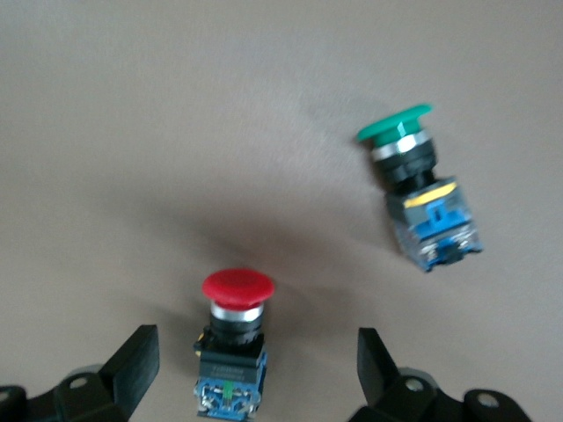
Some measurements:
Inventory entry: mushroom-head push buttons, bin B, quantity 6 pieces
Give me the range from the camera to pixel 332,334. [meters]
0.21 metres.
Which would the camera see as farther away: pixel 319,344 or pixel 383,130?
Pixel 319,344.
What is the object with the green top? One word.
Button
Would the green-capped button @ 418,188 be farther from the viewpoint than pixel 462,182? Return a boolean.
False
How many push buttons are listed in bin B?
Bin B is listed with 6 pieces.
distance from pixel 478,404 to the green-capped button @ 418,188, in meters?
0.10 metres.
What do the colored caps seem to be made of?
Plastic
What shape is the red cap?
Round, like a mushroom
